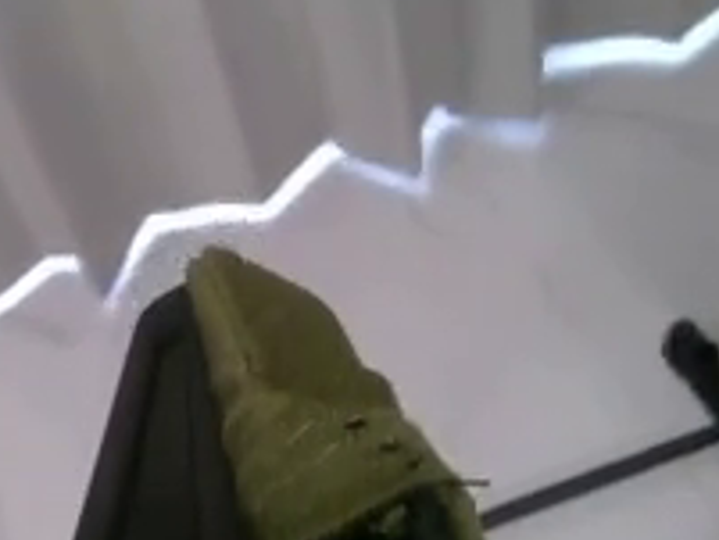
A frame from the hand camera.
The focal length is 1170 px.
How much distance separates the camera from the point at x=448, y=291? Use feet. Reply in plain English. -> The distance between the lens and the point at x=448, y=291 is 4.6 feet.
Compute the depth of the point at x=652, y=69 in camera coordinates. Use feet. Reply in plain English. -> The distance from the camera to the point at x=652, y=69 comes out to 5.3 feet.
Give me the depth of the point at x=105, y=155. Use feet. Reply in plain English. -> From the lens, the point at x=105, y=155 is about 4.5 feet away.
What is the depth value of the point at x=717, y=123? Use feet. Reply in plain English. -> The distance from the camera to the point at x=717, y=123 is 5.0 feet.
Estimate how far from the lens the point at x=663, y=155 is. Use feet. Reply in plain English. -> In camera coordinates, the point at x=663, y=155 has a depth of 5.0 feet.
